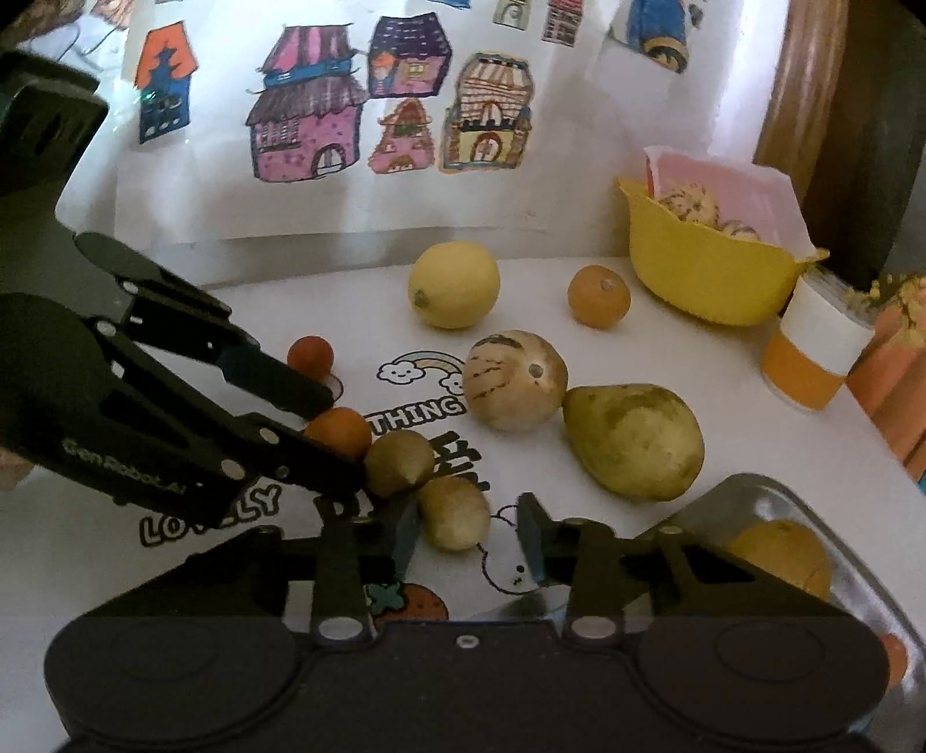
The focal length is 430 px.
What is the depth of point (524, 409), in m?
0.192
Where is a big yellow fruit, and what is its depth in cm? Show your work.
Location: (455, 281)
Edge pixels: (408, 285), (500, 285)
Size in pixels = 500 - 408 = 92 px
Actual size ≈ 5.5 cm
Depth = focal length × actual size / size in pixels = 430 × 5.5 / 92 = 25.7 cm
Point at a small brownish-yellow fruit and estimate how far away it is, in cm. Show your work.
Location: (455, 508)
Edge pixels: (448, 476), (462, 550)
Size in pixels = √((462 - 448)² + (550 - 476)²) = 75 px
Actual size ≈ 2.8 cm
Depth = focal length × actual size / size in pixels = 430 × 2.8 / 75 = 16.1 cm
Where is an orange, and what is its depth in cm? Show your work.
Location: (599, 296)
Edge pixels: (570, 283), (627, 312)
Size in pixels = √((627 - 570)² + (312 - 283)²) = 64 px
Actual size ≈ 4.7 cm
Depth = focal length × actual size / size in pixels = 430 × 4.7 / 64 = 31.6 cm
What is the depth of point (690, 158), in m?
0.309
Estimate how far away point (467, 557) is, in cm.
15.8
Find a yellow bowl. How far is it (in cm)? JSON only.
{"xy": [712, 276], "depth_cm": 30.1}
